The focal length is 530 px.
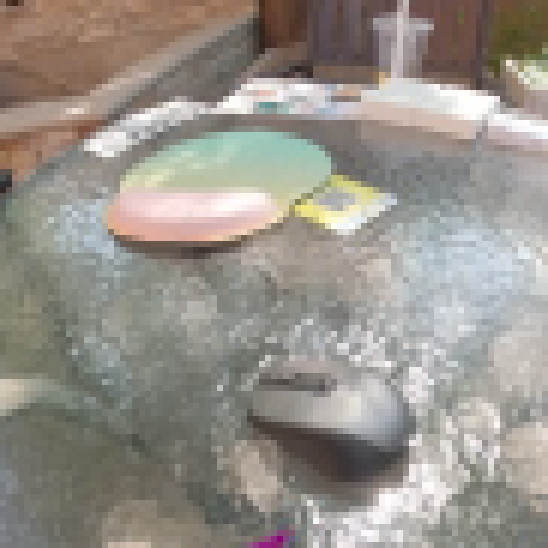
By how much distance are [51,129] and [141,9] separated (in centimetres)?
196.4

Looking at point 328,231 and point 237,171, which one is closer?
point 328,231

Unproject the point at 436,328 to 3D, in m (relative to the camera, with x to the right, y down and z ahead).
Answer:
(0.109, 0.036, 0.343)

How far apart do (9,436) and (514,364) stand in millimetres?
338

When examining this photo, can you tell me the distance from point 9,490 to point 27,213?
0.358 metres

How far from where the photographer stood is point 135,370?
0.340 meters

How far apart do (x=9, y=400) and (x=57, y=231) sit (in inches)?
8.59

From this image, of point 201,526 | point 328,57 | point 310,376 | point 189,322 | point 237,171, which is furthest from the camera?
point 328,57

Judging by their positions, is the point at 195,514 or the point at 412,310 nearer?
the point at 195,514

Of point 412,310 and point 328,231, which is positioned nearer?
point 412,310

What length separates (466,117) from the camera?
1.951 ft

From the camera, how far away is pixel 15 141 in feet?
6.197

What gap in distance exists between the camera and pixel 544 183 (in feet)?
1.661

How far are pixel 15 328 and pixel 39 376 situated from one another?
7.1 cm

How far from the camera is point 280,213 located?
1.520ft

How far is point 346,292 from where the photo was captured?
381 mm

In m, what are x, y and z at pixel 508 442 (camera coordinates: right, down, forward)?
(0.129, 0.094, 0.262)

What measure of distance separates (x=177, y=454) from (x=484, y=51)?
4.297ft

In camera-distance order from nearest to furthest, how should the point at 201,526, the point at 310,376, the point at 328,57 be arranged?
the point at 201,526 → the point at 310,376 → the point at 328,57

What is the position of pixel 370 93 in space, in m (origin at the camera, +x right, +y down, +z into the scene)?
(0.115, -0.241, 0.663)

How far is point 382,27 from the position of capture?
0.705m

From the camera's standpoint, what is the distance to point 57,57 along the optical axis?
3.612m

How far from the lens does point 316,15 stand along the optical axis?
1.319m
